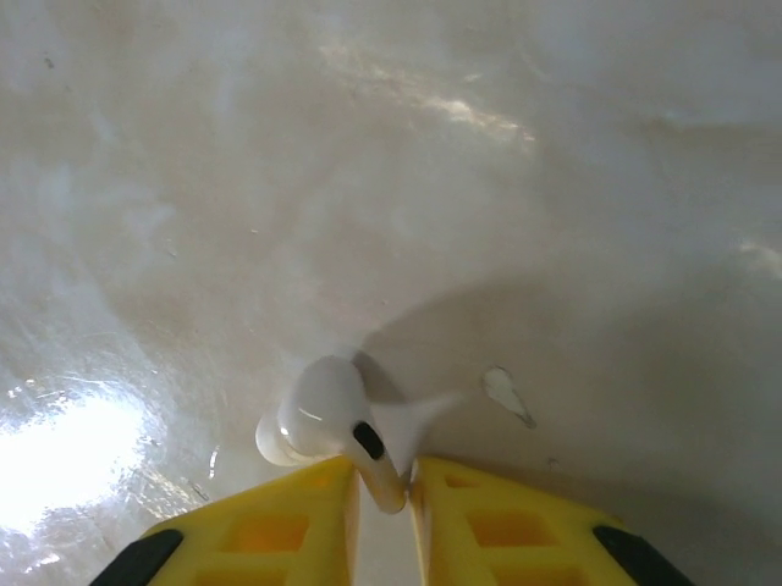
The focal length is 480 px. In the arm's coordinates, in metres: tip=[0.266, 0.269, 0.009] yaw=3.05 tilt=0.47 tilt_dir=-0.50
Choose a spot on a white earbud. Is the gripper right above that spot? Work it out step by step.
White earbud: at (320, 414)
Spot straight below the gripper: (394, 479)
Error right in the picture ≈ -0.012 m
Error up in the picture ≈ 0.015 m
Picture right, in the arm's axes = (cos(yaw), sin(yaw)) = (cos(3.05), sin(3.05)) = (-0.996, 0.091)
Picture up, in the arm's axes = (-sin(yaw), cos(yaw)) = (-0.091, -0.996)
Move = error right × picture right + error up × picture up = -0.012 × (-0.996, 0.091) + 0.015 × (-0.091, -0.996) = (0.011, -0.016) m
Target = tip + move = (0.266, 0.269) + (0.011, -0.016) = (0.277, 0.253) m
Length of the move = √(0.011² + (-0.016)²) = 0.019 m
Lined up (within 0.02 m)? 0.019 < 0.02, so yes
